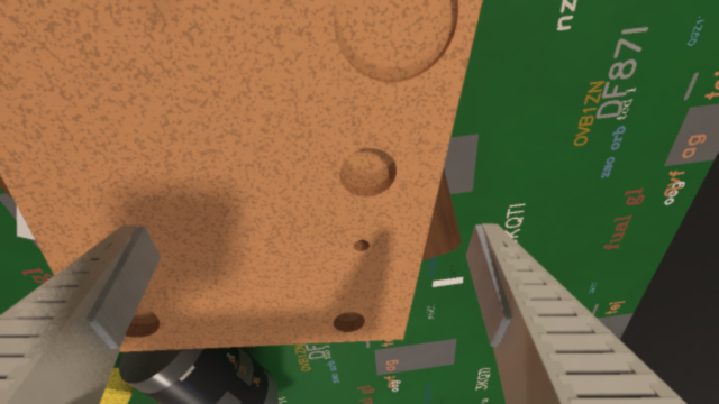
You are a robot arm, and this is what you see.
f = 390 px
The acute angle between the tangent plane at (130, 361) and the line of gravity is 0 degrees.
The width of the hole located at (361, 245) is 0.8 cm.
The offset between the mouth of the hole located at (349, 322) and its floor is 0.8 cm.
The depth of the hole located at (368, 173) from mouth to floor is 0.7 cm.
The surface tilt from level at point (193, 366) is 50 degrees.
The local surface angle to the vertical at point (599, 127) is 90 degrees.
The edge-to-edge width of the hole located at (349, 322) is 1.8 cm.
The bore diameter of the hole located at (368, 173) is 2.4 cm.
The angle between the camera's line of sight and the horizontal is 53 degrees.
